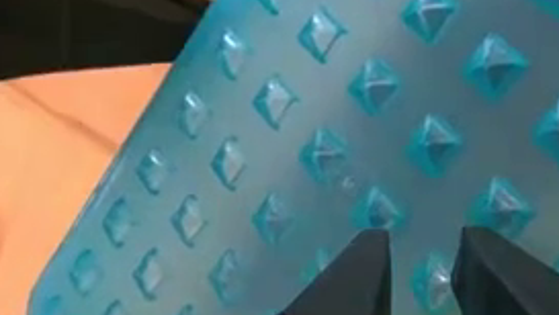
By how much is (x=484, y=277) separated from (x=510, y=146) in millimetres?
29

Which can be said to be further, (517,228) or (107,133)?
(107,133)

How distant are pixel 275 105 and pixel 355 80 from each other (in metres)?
0.020

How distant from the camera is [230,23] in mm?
156

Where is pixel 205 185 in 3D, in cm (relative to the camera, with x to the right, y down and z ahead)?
(-1.6, 0.6, 15.2)

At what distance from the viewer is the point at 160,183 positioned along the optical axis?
0.160 meters

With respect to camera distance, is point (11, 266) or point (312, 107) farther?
point (11, 266)

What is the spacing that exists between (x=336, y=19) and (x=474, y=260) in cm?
6.1

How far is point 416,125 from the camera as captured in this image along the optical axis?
12.1cm

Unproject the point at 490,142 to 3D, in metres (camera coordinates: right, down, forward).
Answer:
(0.037, -0.003, 0.112)

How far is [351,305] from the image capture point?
7.6cm

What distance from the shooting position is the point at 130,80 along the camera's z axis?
0.835 feet

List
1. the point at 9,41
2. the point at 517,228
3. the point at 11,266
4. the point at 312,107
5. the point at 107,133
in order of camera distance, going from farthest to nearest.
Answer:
the point at 11,266 > the point at 107,133 > the point at 9,41 > the point at 312,107 > the point at 517,228

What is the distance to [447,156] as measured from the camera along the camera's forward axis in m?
0.117

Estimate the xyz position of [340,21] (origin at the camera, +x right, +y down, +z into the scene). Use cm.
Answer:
(1.3, -2.7, 13.4)

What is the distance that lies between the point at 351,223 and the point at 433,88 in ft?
0.098

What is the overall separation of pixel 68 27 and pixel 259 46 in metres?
0.052

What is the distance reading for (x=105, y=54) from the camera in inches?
6.98

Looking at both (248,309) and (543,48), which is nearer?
(543,48)

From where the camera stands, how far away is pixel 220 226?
0.481 feet

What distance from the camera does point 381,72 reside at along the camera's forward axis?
0.127 m

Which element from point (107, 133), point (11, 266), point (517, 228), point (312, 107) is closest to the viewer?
point (517, 228)

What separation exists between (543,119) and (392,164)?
0.097 feet
